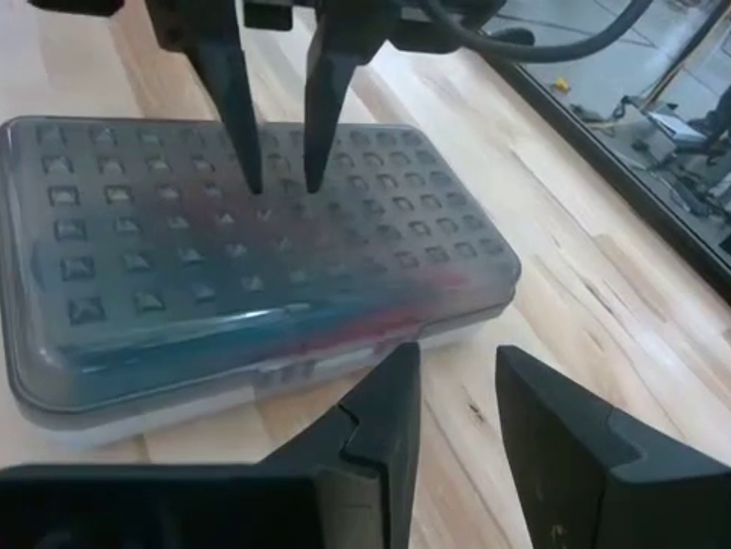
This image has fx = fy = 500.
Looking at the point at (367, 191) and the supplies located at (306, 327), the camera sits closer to the supplies located at (306, 327).
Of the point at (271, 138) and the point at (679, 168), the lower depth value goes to the point at (271, 138).
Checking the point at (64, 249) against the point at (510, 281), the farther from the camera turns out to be the point at (510, 281).
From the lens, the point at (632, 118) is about 319.9 centimeters away.
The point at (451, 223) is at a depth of 24.2 centimeters.
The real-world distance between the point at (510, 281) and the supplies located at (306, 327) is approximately 10.6 centimeters.
